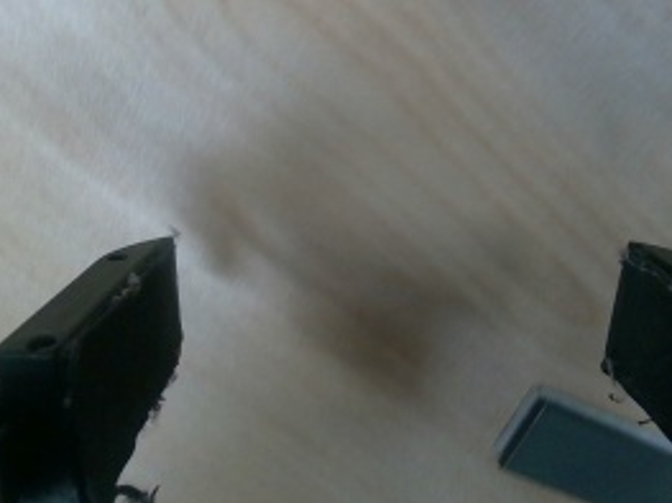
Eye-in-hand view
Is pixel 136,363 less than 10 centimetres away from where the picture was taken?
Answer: Yes.
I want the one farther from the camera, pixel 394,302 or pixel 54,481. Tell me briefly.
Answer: Pixel 394,302 is further.
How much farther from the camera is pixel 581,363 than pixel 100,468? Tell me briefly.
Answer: I'd say 5.6 centimetres.
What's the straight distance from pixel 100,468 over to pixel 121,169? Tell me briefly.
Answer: Roughly 6.5 centimetres.
